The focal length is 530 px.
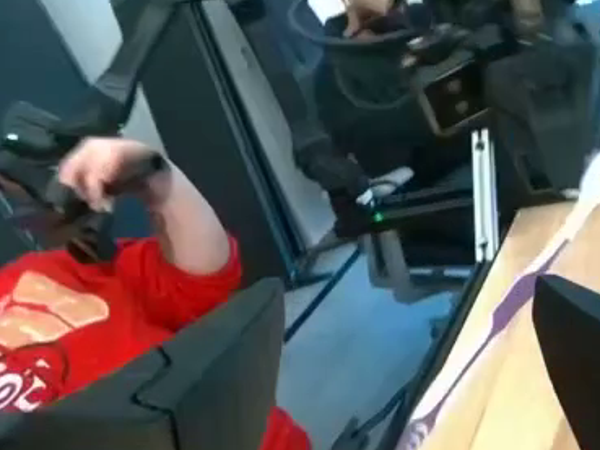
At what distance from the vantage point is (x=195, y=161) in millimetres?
2566

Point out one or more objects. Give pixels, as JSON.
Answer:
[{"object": "red shirt", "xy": [17, 317]}]

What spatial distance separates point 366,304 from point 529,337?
70.94 inches

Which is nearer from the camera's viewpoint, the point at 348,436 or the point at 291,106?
the point at 348,436

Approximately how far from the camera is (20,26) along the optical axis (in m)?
2.197

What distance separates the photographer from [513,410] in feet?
1.167

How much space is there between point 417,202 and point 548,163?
47.1cm

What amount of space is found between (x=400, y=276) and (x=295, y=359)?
953mm

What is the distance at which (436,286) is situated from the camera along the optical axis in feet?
3.843

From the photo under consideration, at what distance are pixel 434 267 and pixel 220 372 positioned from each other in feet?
3.793

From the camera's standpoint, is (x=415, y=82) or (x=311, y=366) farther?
(x=311, y=366)

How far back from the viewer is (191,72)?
234.7cm

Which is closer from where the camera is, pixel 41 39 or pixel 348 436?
pixel 348 436

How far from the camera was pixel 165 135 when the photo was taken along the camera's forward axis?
2.567 m

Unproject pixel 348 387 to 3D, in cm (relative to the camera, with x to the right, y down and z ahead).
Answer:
(16.8, 53.9, 175.5)

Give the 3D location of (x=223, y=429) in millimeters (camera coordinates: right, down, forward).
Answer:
(-10, 28, 74)

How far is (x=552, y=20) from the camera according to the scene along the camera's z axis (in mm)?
258

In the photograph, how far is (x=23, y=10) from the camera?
222.5 cm
